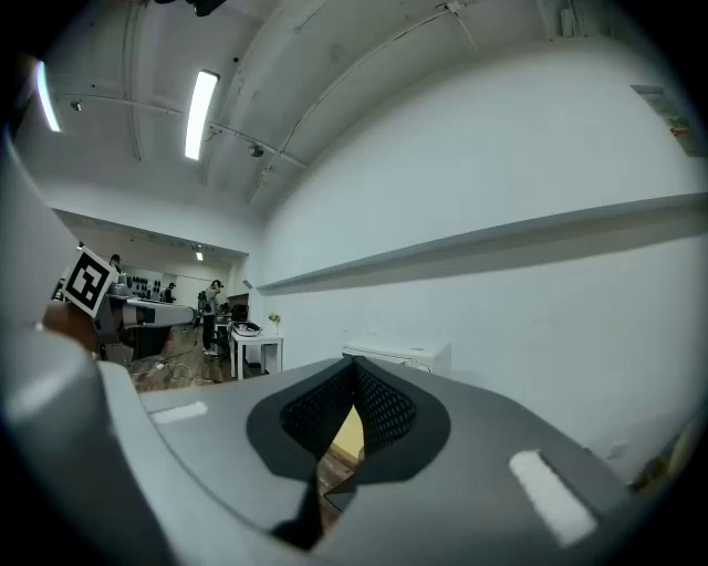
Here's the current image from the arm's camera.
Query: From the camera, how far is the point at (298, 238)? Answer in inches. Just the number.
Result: 70.2
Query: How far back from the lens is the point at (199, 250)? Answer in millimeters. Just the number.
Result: 4791
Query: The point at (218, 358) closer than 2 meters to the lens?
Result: no
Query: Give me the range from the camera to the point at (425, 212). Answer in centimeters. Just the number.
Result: 78.1
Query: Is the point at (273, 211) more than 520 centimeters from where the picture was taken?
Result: no
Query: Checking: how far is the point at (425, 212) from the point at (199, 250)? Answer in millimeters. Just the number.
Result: 7236
